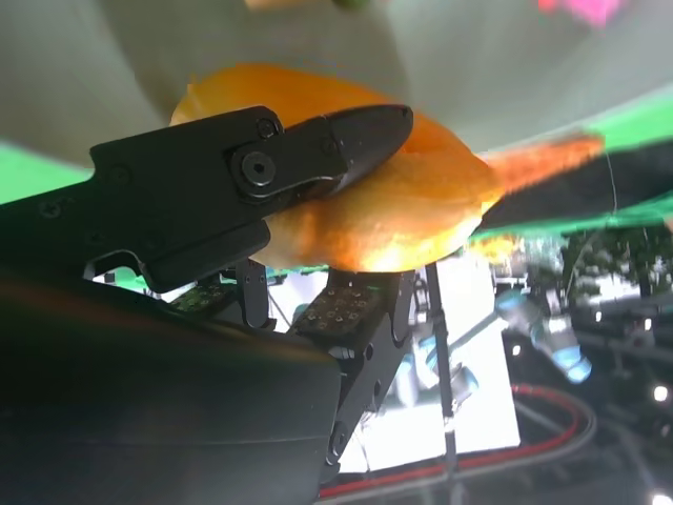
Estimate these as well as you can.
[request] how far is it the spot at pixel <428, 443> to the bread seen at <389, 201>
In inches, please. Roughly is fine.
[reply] Approximately 81 in.
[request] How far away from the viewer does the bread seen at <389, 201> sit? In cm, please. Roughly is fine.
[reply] Estimated at 11 cm.
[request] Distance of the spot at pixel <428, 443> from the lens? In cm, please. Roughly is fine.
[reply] 190 cm from the camera.
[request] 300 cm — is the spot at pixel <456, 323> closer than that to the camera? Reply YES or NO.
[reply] YES
